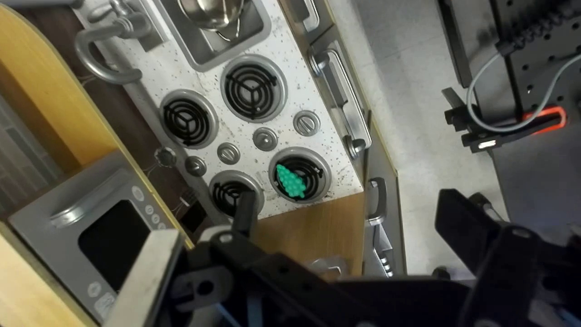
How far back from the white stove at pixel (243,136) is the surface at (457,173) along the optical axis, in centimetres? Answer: 51.7 centimeters.
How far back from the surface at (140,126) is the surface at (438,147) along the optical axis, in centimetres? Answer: 44.9 centimeters.
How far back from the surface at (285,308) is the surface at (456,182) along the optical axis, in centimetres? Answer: 115.9 centimeters.
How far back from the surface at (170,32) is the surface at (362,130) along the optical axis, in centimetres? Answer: 10.1 centimeters.
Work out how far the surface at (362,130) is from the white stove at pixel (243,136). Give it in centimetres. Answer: 26.9 centimeters.
